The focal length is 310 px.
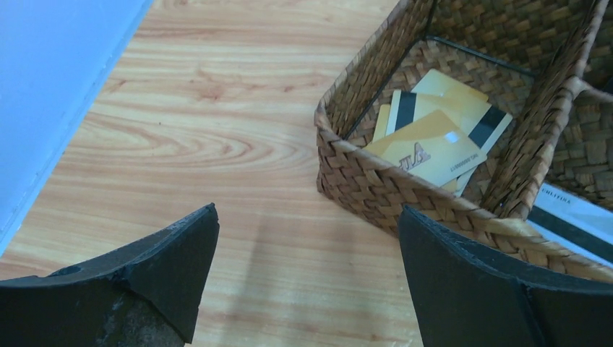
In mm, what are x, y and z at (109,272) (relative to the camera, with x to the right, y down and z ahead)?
(-47, 22, 72)

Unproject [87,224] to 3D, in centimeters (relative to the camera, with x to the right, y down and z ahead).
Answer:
(-16.6, 3.5, 22.8)

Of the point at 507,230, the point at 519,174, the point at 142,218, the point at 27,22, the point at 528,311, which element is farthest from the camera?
the point at 27,22

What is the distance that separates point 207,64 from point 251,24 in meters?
0.066

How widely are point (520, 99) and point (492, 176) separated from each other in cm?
8.2

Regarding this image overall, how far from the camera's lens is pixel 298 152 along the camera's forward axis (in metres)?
0.244

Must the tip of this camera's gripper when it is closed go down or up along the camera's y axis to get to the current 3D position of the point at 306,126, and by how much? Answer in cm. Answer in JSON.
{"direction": "up", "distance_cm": 5.8}

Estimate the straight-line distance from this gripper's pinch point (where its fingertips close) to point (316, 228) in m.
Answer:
0.068

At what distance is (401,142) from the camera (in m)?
0.234

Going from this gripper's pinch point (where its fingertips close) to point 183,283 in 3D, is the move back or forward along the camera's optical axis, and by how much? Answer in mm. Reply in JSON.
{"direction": "back", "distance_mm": 42}

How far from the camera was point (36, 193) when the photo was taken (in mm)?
249

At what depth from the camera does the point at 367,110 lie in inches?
10.05

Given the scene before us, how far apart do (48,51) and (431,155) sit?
34.5 cm

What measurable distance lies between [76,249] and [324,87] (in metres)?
0.227

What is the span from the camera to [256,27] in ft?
1.038

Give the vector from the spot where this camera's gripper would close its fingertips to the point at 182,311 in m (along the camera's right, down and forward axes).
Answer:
(-0.043, 0.029, -0.043)

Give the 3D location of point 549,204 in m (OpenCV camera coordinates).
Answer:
(0.160, 0.019, 0.208)

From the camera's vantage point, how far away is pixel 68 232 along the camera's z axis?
0.740 feet

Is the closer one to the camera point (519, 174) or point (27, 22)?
point (519, 174)

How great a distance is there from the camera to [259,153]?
9.67 inches

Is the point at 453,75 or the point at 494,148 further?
the point at 453,75

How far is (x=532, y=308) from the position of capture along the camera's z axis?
0.201ft

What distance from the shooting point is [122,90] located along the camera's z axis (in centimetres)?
28.6

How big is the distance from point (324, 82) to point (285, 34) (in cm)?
7.6

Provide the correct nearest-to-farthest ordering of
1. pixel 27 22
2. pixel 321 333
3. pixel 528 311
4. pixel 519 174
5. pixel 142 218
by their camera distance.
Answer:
pixel 528 311 → pixel 519 174 → pixel 321 333 → pixel 142 218 → pixel 27 22

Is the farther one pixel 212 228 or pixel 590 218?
pixel 590 218

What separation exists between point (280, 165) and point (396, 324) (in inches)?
5.25
